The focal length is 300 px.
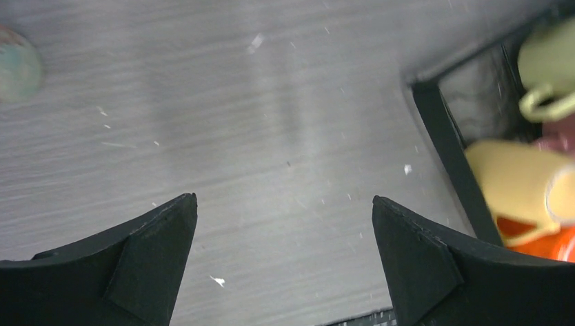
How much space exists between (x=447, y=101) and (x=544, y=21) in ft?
0.38

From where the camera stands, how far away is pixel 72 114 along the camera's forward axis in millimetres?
327

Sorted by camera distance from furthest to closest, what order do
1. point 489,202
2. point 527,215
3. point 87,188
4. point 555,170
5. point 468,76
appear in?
point 468,76, point 87,188, point 489,202, point 527,215, point 555,170

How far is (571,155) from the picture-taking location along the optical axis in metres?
0.30

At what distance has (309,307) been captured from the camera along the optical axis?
400mm

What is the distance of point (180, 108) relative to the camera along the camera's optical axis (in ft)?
1.11

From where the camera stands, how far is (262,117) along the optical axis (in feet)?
1.15

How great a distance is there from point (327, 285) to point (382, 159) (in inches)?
7.17

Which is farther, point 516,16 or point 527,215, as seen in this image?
point 516,16

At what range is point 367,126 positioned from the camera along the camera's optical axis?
36.5 cm

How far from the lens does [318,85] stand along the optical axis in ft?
1.15

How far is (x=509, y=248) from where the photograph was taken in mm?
343

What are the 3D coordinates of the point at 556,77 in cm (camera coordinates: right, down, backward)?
(28.2, -9.0, -30.9)

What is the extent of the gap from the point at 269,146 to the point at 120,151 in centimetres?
17.0

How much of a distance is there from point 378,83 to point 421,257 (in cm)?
30.0

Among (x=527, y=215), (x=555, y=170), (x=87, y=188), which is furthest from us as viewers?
(x=87, y=188)

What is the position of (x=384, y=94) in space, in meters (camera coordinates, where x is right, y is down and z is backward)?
(0.117, -0.082, -0.361)

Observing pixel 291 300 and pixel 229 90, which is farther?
pixel 291 300

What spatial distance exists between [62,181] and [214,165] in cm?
17.3

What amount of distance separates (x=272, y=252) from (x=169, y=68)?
0.823ft

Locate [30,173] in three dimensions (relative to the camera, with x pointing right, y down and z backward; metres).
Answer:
(-0.289, 0.012, -0.333)

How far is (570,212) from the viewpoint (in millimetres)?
264

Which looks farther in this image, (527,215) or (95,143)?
(95,143)
